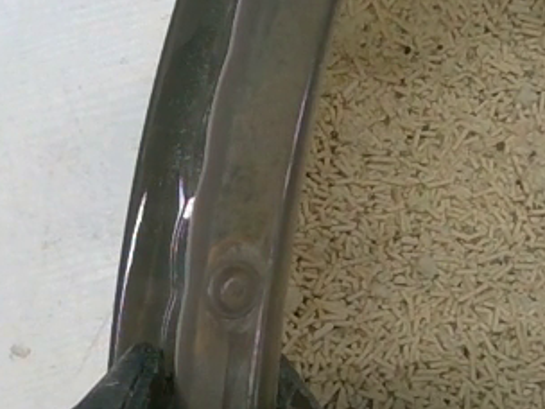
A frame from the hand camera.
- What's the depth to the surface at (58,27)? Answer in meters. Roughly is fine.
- About 0.31 m.
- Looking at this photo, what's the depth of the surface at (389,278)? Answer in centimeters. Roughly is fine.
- About 25 cm.
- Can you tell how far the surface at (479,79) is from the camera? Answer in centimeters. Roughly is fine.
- About 26 cm.
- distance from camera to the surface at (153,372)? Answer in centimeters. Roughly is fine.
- About 12 cm.
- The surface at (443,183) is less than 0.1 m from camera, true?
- No.
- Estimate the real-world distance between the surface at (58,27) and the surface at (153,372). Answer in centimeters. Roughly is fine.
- About 23 cm.
